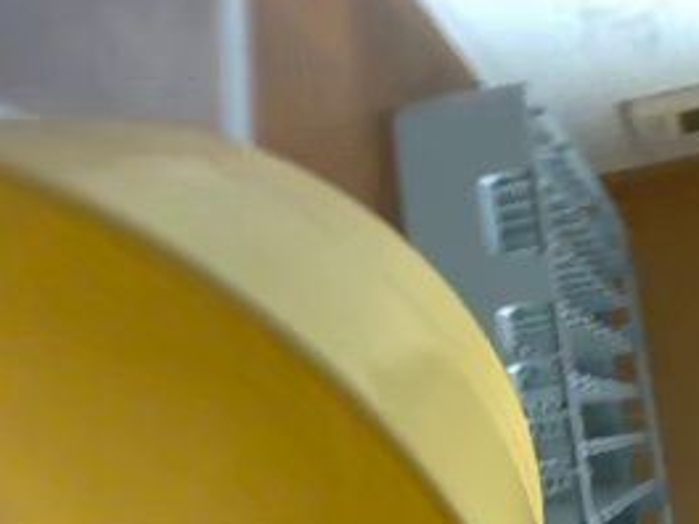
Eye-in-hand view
Question: Relative to the camera, is the spot at <417, 123> nearer than the spot at <67, 59>?
Answer: No

Question: Depth order question: does the spot at <554, 435> come after the spot at <597, 80> going away from the camera?
Answer: No

Question: Length of the straight line joining the spot at <657, 520> and the spot at <417, 123> in centimetres? Leave out the unit.
Answer: 60.0

